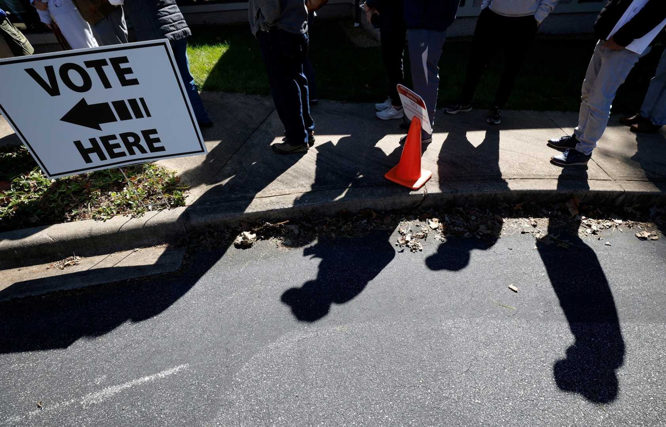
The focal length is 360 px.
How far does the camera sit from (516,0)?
3629 millimetres

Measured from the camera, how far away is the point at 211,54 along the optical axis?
22.2 feet

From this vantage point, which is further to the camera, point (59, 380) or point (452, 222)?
point (452, 222)

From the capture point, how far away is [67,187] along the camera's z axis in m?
3.50

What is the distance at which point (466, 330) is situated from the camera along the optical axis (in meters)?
2.33

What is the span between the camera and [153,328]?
2385 mm

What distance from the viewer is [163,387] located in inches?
81.1

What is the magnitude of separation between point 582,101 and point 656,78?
4.39 feet

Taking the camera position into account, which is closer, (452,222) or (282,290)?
(282,290)

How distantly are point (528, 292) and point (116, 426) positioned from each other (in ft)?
8.87

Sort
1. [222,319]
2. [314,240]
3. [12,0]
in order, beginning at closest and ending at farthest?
1. [222,319]
2. [314,240]
3. [12,0]

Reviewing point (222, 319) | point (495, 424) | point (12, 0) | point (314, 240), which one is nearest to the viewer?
point (495, 424)

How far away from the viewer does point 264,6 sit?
299 cm

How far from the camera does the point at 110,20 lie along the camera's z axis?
12.5 ft

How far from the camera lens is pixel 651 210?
3385 millimetres

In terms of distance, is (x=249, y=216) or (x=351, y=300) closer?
(x=351, y=300)

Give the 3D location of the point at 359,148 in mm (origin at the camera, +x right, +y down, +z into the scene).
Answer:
(294, -722, 4020)

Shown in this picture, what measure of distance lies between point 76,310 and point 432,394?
2441 mm

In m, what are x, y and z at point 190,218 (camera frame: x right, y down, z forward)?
(-1.23, 0.05, 3.12)

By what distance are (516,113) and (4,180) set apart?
6.01m

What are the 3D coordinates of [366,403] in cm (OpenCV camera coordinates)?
(18, 104, 196)

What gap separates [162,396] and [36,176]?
3020 millimetres

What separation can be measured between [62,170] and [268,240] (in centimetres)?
179
